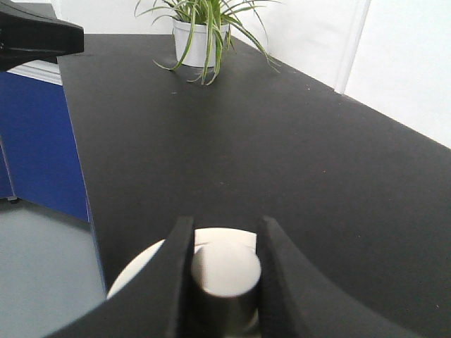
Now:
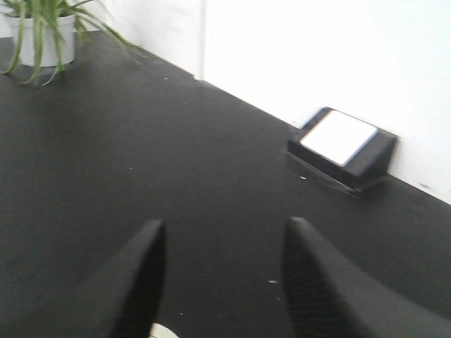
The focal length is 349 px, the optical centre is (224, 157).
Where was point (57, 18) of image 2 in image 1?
[220, 26]
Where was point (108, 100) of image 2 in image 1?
[266, 105]
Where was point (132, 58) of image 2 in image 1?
[267, 66]
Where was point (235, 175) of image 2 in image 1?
[410, 190]
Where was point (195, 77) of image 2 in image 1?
[335, 91]
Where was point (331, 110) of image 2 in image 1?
out of view
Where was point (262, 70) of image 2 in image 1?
[423, 93]
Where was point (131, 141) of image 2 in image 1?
[302, 146]
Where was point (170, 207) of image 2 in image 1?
[366, 211]
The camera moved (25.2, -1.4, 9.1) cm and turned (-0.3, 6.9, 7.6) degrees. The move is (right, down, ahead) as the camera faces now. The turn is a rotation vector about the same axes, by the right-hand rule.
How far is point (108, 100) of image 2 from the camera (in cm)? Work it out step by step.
In image 1: (266, 105)
Lens distortion: small
Corrected for the turn = (266, 105) rotated by (0.3, -6.9, -7.6) degrees = (217, 101)
Disparity in x = 217 - 108 = 109 px
Pixels from centre = 217 - 224 = -7 px
Depth = (focal length · move right - pixels from centre · move ahead) / disparity = (349 · 25.2 - (-7) · 9.1) / 109 = (8794.8 - (-63.7)) / 109 = 8858.5 / 109 = 81.3 cm
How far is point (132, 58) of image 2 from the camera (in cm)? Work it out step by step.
In image 1: (267, 66)
Lens distortion: small
Corrected for the turn = (267, 66) rotated by (0.3, -6.9, -7.6) degrees = (212, 62)
Disparity in x = 212 - 132 = 80 px
Pixels from centre = 212 - 224 = -12 px
Depth = (focal length · move right - pixels from centre · move ahead) / disparity = (349 · 25.2 - (-12) · 9.1) / 80 = (8794.8 - (-109.2)) / 80 = 8904 / 80 = 111.3 cm
